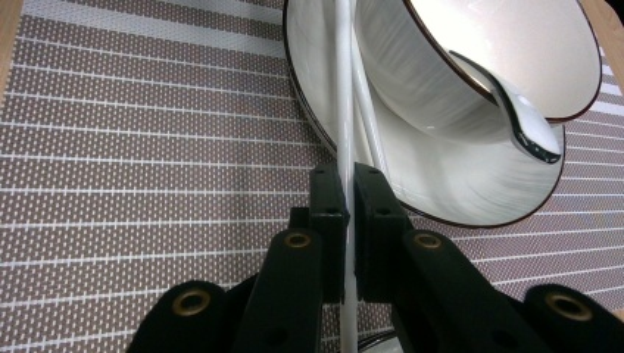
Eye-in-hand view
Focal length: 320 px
camera-to-spot at <479, 247> distance: 0.180 m.
distance camera to the spot at <195, 53>: 0.155 m.
the spot at <175, 81> z-depth: 0.147 m.
depth order the spot at <392, 262> vs the spot at <487, 49> - farther: The spot at <487, 49>.
distant one of the spot at <267, 25>, the spot at <18, 230>: The spot at <267, 25>.
